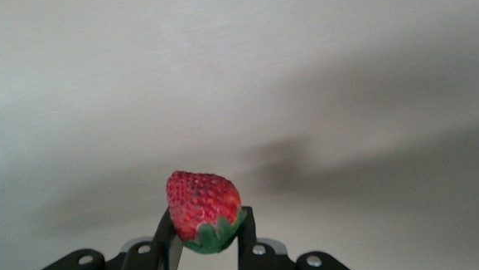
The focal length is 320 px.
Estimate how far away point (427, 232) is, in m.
0.200
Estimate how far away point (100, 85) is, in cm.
24.2
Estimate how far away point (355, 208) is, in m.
0.209
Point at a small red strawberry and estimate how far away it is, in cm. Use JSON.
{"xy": [207, 214], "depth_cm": 12.6}
